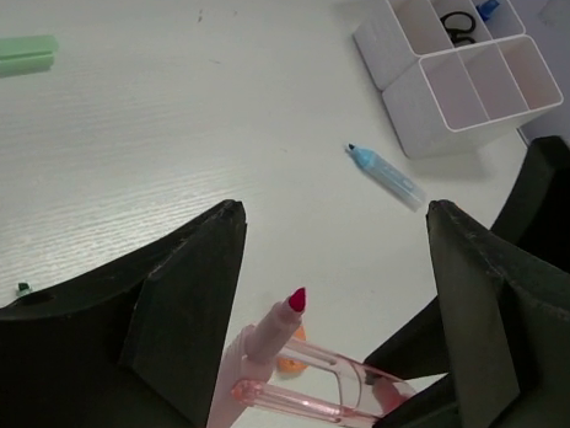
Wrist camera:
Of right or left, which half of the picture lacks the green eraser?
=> right
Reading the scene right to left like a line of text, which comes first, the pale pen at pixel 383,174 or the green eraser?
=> the pale pen
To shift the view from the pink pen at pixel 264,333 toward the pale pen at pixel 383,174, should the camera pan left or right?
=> right
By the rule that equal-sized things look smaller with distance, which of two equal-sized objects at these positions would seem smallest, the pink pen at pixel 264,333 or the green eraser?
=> the green eraser
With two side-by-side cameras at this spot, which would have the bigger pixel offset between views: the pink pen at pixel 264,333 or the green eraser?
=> the pink pen
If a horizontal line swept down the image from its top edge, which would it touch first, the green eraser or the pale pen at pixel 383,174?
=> the green eraser
